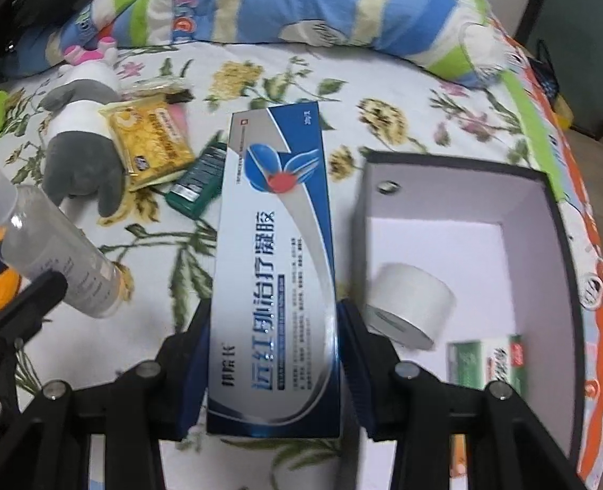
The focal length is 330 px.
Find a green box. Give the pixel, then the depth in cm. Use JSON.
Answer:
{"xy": [486, 359], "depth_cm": 27.5}

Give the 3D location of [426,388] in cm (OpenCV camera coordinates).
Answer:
(3.2, 3.7, 7.3)

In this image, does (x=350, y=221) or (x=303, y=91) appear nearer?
(x=350, y=221)

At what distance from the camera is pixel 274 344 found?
0.321 ft

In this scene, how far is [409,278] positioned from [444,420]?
0.657 feet

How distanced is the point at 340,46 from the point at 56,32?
626 millimetres

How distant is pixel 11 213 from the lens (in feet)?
0.29

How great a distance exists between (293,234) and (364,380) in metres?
0.06

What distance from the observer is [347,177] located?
1.281ft

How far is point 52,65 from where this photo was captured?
51.7 centimetres

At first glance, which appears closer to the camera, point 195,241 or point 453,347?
point 453,347

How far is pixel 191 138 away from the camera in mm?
420

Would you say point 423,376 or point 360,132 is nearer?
point 423,376

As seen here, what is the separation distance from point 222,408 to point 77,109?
1.372ft

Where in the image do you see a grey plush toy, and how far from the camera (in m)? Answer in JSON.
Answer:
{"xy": [81, 150], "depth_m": 0.316}

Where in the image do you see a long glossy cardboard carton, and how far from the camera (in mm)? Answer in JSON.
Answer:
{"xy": [274, 272], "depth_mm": 108}

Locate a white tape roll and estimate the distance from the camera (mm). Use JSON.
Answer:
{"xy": [409, 306], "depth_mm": 241}

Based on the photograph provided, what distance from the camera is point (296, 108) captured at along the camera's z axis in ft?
0.46

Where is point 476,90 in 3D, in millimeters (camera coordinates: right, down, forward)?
(317, -266, 472)

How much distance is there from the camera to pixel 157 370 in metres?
0.07

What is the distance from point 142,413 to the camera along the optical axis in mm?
61

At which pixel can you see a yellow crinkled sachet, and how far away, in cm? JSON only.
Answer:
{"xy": [150, 140], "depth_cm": 36.8}
